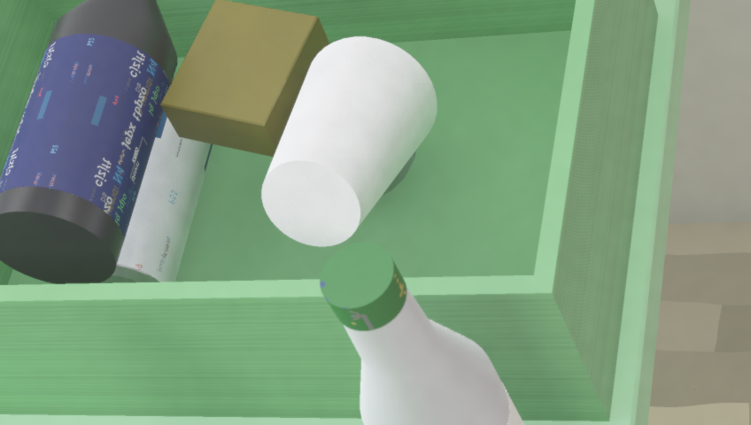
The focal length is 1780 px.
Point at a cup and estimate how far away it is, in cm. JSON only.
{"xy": [347, 139], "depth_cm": 84.9}
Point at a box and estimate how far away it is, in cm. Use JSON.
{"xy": [243, 76], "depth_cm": 94.3}
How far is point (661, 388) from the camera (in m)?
1.625
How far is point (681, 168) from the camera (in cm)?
164.5
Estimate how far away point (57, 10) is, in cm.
109.7
